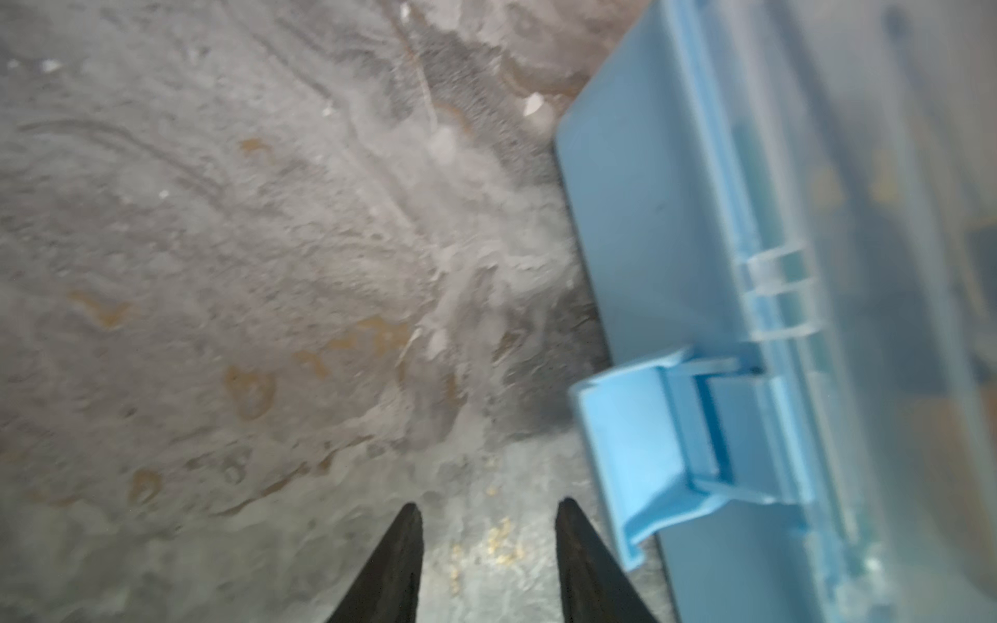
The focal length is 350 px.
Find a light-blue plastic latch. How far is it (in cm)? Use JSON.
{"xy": [680, 422], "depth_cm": 11.6}
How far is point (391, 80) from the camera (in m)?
0.137
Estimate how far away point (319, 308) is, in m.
0.120
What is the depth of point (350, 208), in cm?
12.7
